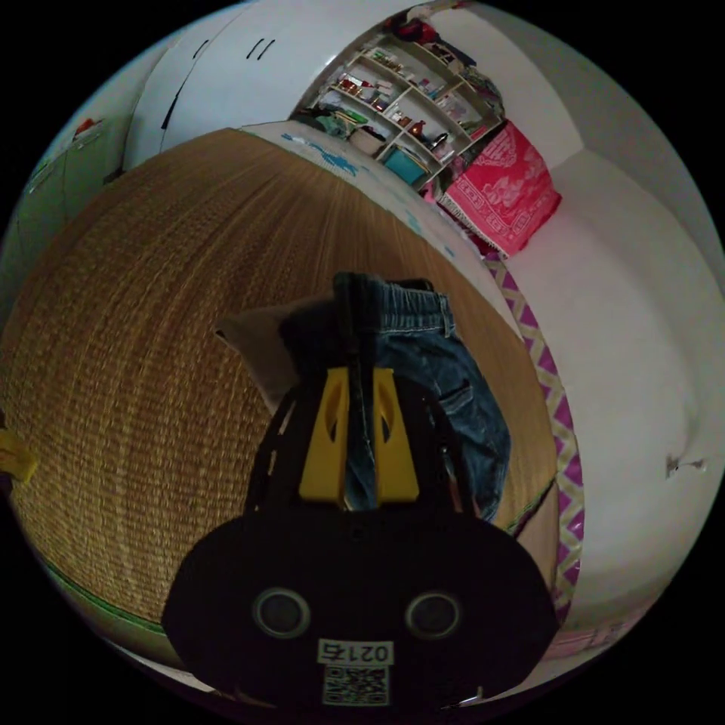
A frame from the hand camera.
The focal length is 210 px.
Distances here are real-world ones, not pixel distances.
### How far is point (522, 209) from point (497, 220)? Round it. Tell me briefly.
Point (522, 209) and point (497, 220) are 1 foot apart.

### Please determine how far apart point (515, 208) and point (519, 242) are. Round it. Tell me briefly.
Point (515, 208) and point (519, 242) sit about 1 foot from each other.

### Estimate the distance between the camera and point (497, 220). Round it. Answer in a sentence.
From where the picture was taken, point (497, 220) is about 5 feet away.

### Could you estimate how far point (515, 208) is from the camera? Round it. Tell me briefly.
The distance between the lens and point (515, 208) is 4 feet.

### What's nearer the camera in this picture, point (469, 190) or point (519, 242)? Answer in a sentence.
Between point (519, 242) and point (469, 190), the nearer to the camera turns out to be point (469, 190).

